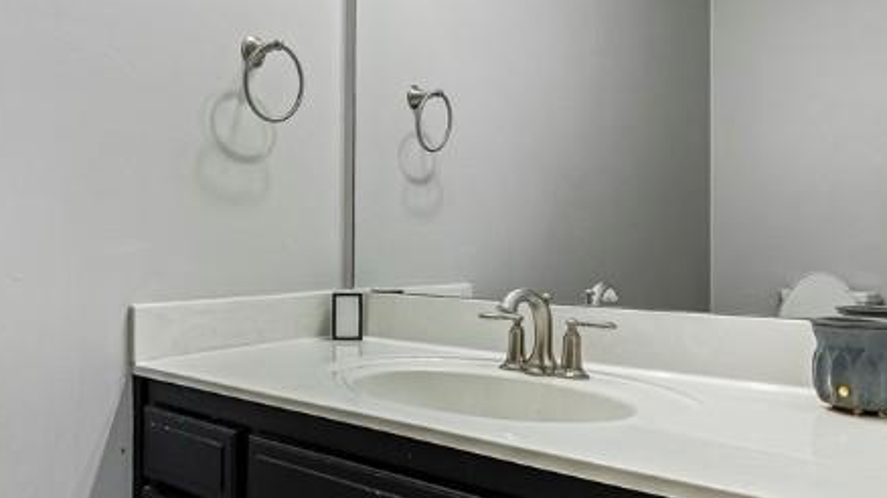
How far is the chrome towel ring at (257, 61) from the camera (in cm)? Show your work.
Opposite edges: (272, 39), (272, 126)
True size ≈ 17.3 cm
Apparent size = 126 - 39 = 87 px
Focal length ≈ 770 px
Distance from the camera = focal length * true size / apparent size = 770 * 17.3 / 87 = 153.1 cm
